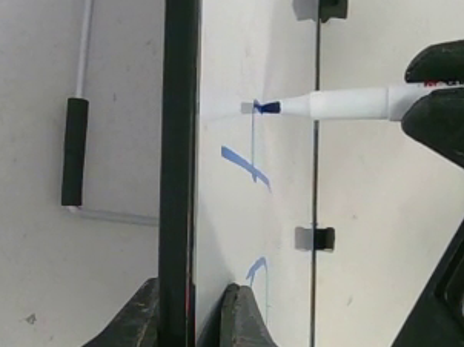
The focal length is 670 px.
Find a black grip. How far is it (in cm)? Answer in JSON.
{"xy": [79, 106], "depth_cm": 33.0}
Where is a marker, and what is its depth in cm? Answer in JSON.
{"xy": [367, 103], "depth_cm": 17.6}
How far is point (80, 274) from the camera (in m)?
0.33
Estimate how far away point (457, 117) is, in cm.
16.3
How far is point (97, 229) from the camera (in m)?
0.34
